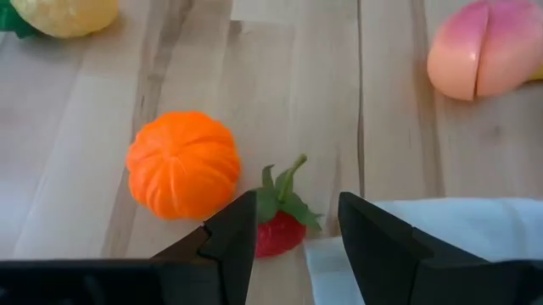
Along the camera's viewing axis, the small red strawberry @ [280, 230] is 128 mm out.
The camera depth at pixel [189, 63] is 173 mm.
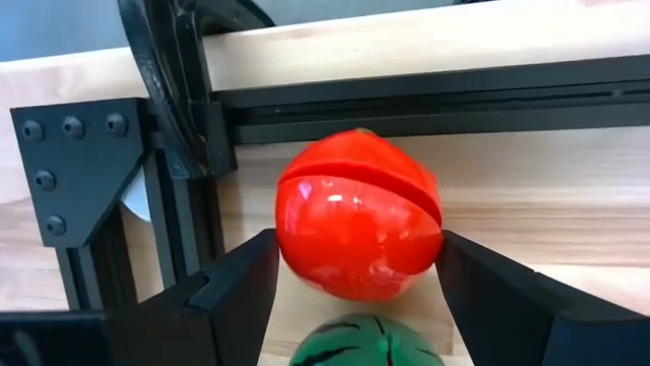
Along the camera's viewing axis, the red tomato @ [358, 212] is 91 mm out.
The camera depth at pixel [186, 140] is 111 mm.
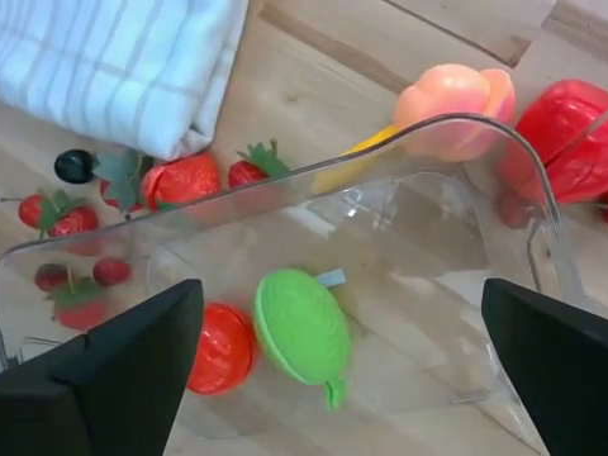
Along the camera's viewing axis, the red pepper @ [578, 124] is 182 mm out.
The camera depth at pixel [114, 98] is 259 mm.
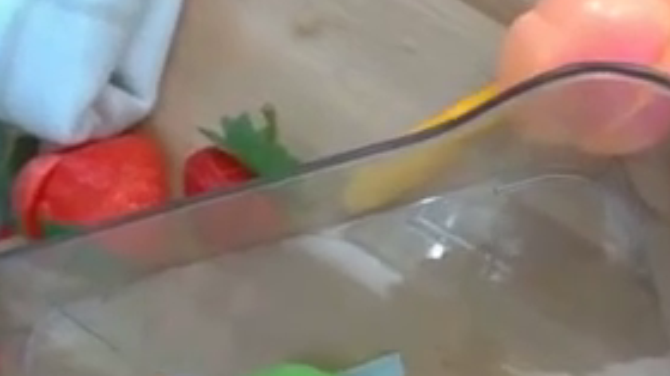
Along the camera's viewing axis, pixel [664, 195] is 239 mm out.
The camera depth at pixel [391, 94] is 265 mm.
